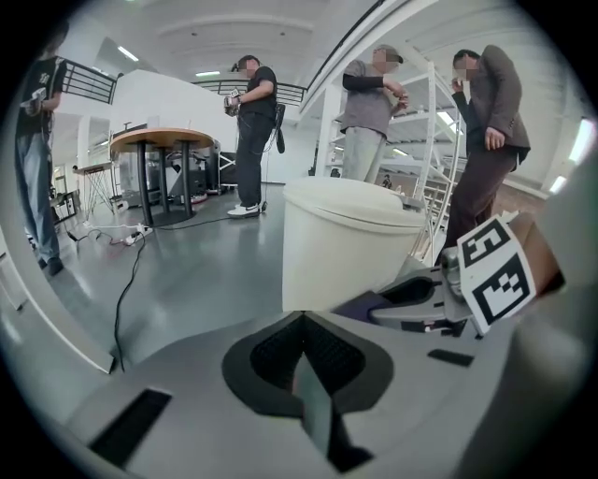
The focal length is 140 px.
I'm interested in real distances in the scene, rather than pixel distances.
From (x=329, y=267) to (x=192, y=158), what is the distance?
7.273ft

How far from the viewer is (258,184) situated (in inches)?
49.13

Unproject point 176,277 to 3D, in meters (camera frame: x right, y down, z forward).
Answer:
(-0.544, 0.160, 0.490)

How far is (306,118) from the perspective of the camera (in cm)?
359.6

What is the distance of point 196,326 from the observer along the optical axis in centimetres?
33.7

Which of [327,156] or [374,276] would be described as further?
[327,156]

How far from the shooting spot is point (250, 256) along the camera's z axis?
2.403 feet

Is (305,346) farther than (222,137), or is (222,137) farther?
(222,137)

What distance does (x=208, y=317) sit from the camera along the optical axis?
1.235ft

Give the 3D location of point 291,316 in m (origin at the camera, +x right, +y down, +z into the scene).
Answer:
(-0.006, 0.058, 0.100)

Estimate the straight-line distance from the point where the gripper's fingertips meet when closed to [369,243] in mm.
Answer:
103

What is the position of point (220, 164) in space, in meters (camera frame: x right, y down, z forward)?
(-1.408, -1.355, 2.106)

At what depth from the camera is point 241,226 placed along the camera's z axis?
3.583 ft

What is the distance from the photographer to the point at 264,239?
3.065 feet

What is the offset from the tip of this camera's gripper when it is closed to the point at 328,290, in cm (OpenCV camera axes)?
(3.6, 2.4, 10.1)

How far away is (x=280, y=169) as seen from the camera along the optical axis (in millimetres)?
5195

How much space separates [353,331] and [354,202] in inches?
4.89

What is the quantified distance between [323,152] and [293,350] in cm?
291.8

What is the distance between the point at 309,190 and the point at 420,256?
1787 millimetres

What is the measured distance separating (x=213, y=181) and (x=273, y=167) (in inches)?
135.04

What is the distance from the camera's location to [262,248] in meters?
0.831

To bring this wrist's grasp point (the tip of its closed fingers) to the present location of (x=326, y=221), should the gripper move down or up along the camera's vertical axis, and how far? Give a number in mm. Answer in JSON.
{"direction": "up", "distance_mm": 79}

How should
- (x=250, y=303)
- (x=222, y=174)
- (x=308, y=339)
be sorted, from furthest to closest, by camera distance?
(x=222, y=174) > (x=250, y=303) > (x=308, y=339)

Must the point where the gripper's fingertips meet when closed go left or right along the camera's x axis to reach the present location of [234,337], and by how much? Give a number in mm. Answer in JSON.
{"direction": "left", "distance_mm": 43}

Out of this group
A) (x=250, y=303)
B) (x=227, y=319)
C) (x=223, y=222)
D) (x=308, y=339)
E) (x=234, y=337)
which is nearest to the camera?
(x=234, y=337)

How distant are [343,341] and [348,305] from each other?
13.7 centimetres
